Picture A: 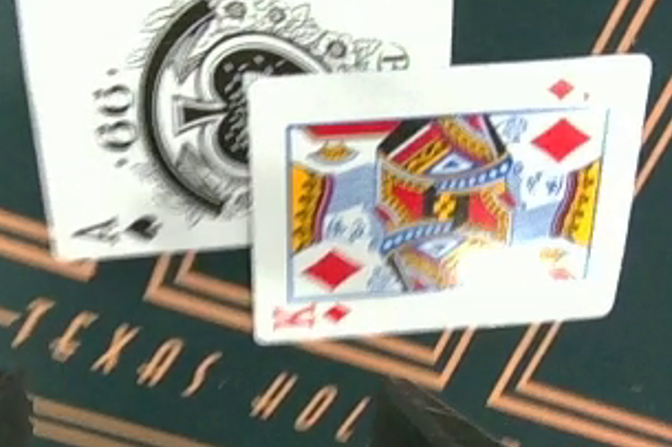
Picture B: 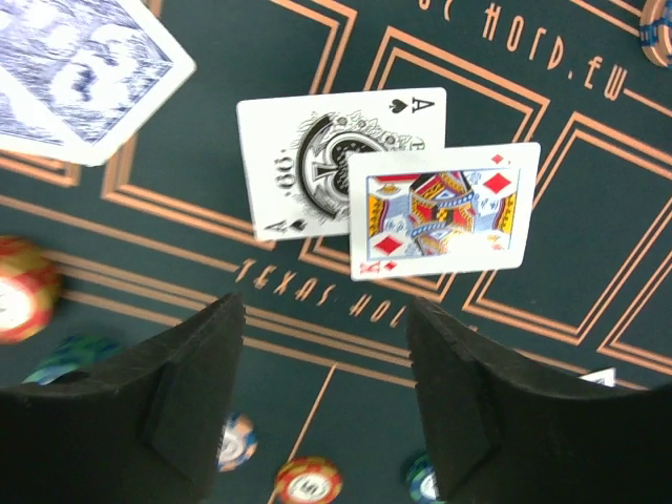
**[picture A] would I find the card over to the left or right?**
Right.

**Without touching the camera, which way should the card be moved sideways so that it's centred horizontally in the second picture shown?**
Left.

